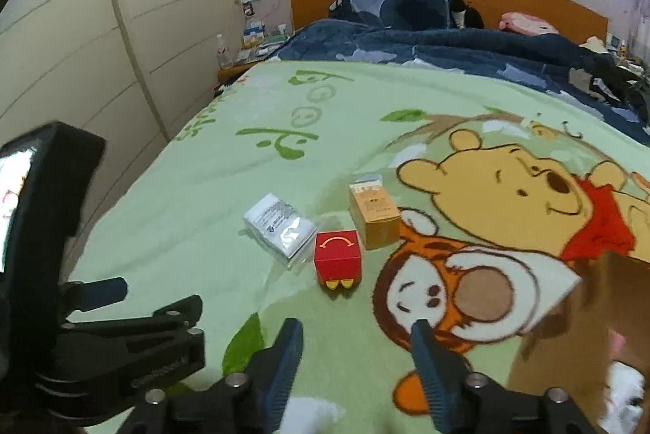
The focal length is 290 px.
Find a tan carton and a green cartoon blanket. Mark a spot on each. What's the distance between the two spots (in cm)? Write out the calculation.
Tan carton: at (374, 215), depth ~ 33.8 cm
Green cartoon blanket: at (185, 226), depth ~ 39.9 cm
Difference in the image plane ~ 29.6 cm
Depth difference = 39.9 - 33.8 = 6.1 cm
Distance = sqrt(difference in the image plane**2 + depth difference**2) = sqrt(29.6**2 + 6.1**2) = 30.2 cm
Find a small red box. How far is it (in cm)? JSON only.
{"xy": [338, 258], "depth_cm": 31.1}
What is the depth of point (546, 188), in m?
0.405
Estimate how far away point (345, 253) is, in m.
0.315
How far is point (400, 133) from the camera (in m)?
0.510
